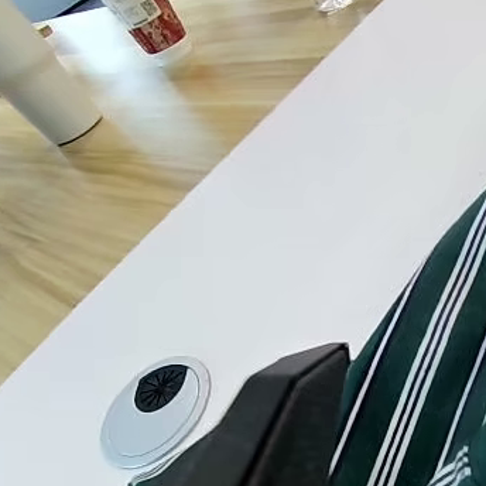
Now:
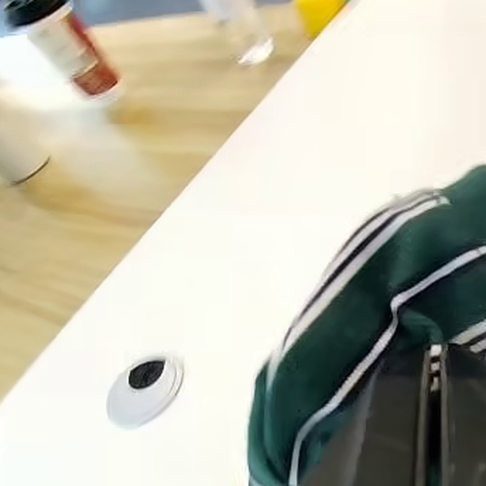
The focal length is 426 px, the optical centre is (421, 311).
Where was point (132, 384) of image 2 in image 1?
[138, 403]
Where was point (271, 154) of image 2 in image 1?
[353, 101]
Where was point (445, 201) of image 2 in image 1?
moved
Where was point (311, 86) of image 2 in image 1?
[406, 24]
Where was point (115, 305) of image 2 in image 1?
[136, 287]
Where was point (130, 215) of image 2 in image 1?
[174, 176]
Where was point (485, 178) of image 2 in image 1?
moved
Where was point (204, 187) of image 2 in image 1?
[264, 142]
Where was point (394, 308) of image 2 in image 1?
moved
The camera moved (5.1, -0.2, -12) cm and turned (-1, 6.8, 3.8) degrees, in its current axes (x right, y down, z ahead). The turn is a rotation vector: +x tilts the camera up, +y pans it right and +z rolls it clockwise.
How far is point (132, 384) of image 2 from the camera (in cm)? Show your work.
In image 1: (138, 403)
Lens distortion: small
Corrected for the turn = (138, 403) rotated by (1, -6.8, -3.8) degrees = (67, 425)
Disparity in x = 67 − 132 = -65 px
Pixels from centre = 67 − 421 = -354 px
Depth = (focal length × move right − pixels from centre × move ahead) ÷ disparity = (426 × 5.1 − (-354) × (-12)) ÷ (-65) = (2172.6 − 4248) ÷ (-65) = -2075.4 ÷ (-65) = 31.9 cm
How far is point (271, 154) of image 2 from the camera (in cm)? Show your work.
In image 1: (353, 101)
Lens distortion: small
Corrected for the turn = (353, 101) rotated by (1, -6.8, -3.8) degrees = (284, 92)
Disparity in y = 92 − 154 = -62 px
Pixels from centre = 92 − 311 = -219 px
Depth = (focal length × move down − pixels from centre × move ahead) ÷ disparity = (426 × (-0.2) − (-219) × (-12)) ÷ (-62) = (-85.2 − 2628) ÷ (-62) = -2713.2 ÷ (-62) = 43.8 cm
